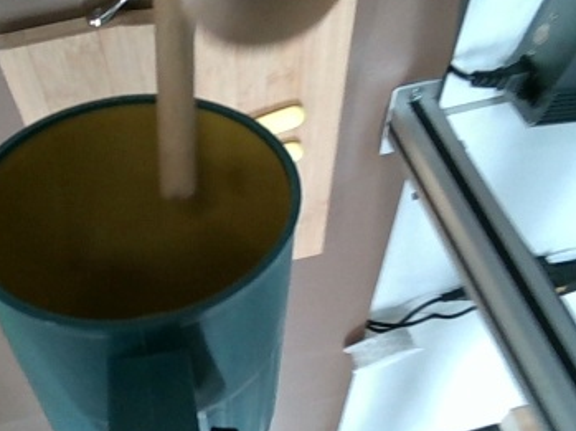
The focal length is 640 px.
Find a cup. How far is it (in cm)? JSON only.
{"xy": [93, 341], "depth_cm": 13.5}
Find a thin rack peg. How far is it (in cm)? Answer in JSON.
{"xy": [177, 93], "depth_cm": 16.0}
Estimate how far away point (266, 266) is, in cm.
14.3
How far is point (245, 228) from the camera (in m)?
0.19
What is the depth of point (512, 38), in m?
0.53
